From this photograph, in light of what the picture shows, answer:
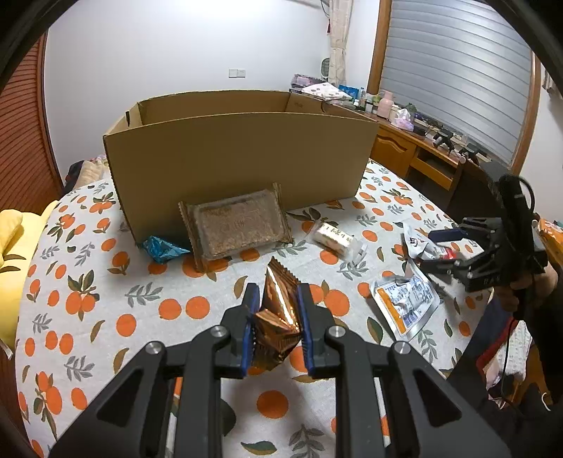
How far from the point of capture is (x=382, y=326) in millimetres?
163

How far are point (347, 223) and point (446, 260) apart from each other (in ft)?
0.438

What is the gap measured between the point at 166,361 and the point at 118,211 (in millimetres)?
256

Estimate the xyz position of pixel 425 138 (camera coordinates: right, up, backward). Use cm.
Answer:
(107.3, 70.7, -121.6)

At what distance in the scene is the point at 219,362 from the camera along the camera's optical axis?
2.58 inches

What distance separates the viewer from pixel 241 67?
1.599 metres

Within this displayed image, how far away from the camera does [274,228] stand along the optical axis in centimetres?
21.4

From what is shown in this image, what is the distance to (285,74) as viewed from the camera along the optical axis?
6.050 feet

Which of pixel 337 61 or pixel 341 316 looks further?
pixel 337 61

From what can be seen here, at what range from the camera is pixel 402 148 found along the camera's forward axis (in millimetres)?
1172

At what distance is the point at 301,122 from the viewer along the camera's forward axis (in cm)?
18.6

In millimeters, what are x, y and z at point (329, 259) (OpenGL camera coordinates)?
(51, -26, -217)

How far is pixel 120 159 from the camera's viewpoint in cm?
12.8

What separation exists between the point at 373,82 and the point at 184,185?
212.3 centimetres

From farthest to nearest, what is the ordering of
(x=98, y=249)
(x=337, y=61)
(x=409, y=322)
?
1. (x=337, y=61)
2. (x=98, y=249)
3. (x=409, y=322)

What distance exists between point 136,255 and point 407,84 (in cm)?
210.7

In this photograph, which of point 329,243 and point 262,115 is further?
point 329,243

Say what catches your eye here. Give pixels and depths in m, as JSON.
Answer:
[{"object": "orange-print tablecloth", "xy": [106, 299], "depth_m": 0.142}, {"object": "crumpled copper-foil snack packet", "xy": [278, 317], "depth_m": 0.096}, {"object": "cardboard box", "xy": [239, 155], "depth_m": 0.182}, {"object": "brown packet", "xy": [238, 224], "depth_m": 0.198}]
